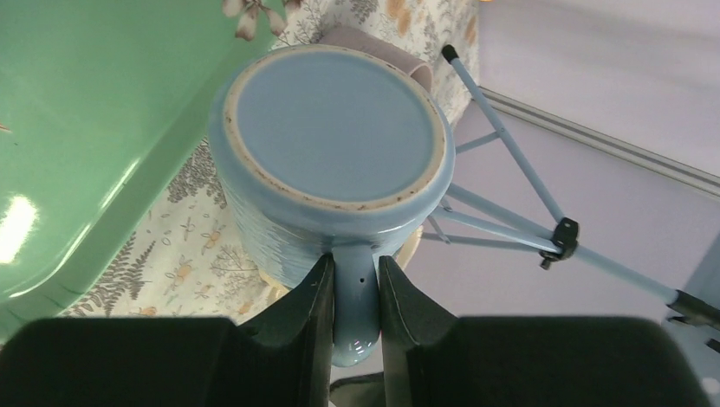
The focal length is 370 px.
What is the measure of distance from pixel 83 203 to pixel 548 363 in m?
0.24

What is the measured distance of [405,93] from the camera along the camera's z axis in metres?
0.16

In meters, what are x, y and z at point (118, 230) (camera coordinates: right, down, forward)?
(-0.140, 0.016, 0.216)

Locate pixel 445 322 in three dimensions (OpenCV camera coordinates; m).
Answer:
(0.018, 0.025, 0.078)

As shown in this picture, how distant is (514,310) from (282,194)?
2.632 ft

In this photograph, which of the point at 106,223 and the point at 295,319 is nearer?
the point at 295,319

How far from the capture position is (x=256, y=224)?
0.448 feet

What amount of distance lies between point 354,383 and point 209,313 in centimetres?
18.5

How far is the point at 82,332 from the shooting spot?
3.3 centimetres

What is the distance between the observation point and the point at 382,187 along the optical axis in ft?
0.44

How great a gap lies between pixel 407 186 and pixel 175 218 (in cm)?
20.2

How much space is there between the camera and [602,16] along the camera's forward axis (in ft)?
1.67

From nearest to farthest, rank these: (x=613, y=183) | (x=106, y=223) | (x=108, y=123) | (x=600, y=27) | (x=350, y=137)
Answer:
(x=350, y=137) < (x=108, y=123) < (x=106, y=223) < (x=600, y=27) < (x=613, y=183)

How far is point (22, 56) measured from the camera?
15.4 centimetres

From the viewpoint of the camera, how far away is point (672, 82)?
0.55m

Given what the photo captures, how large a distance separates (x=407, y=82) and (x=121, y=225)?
180 mm

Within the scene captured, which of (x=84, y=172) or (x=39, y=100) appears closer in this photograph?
(x=39, y=100)

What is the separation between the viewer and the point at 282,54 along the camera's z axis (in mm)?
158

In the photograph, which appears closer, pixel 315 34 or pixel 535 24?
pixel 315 34

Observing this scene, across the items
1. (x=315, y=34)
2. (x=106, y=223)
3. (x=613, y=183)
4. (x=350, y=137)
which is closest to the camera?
(x=350, y=137)

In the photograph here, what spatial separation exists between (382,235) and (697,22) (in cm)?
55.9

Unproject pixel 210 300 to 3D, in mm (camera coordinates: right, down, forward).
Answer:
(-143, 92, 355)

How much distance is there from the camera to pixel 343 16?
0.33 metres
